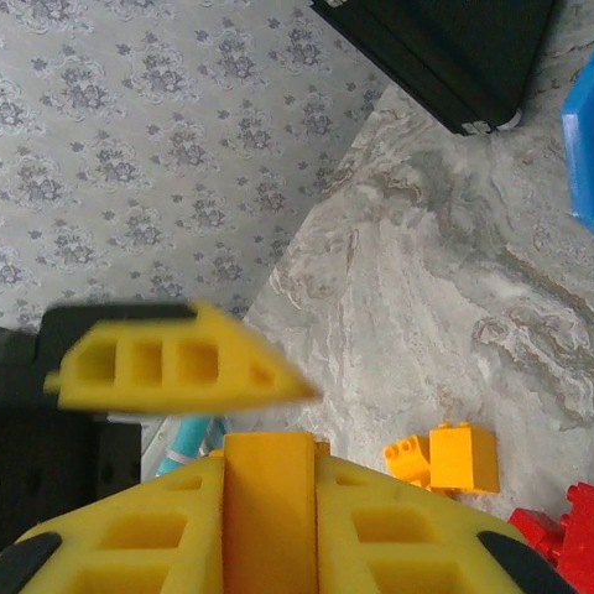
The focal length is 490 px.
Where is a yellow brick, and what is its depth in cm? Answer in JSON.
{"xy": [465, 448], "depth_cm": 31.7}
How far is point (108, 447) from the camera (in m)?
0.156
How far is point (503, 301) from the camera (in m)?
0.365
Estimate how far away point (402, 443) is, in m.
0.355
